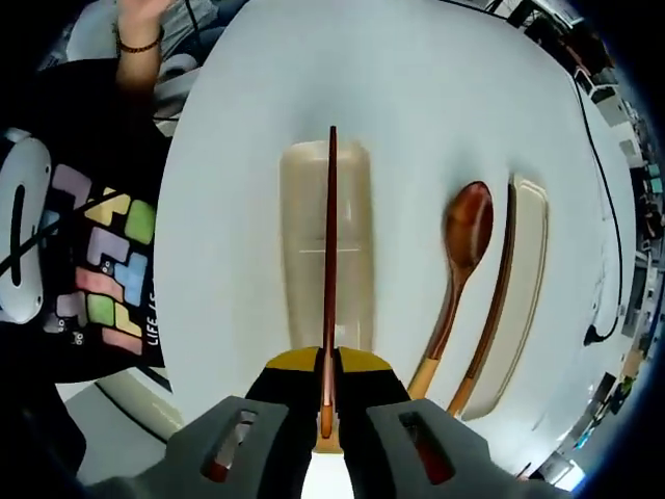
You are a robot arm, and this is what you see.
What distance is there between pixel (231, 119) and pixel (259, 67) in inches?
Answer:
2.3
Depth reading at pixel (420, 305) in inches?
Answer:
5.5
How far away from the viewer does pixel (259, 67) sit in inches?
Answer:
5.3
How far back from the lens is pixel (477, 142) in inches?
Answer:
5.2
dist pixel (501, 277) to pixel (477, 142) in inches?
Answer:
4.3
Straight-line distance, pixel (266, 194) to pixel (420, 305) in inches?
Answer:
5.1
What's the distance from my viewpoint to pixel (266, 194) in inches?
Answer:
5.5
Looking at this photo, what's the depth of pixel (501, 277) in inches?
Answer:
5.4
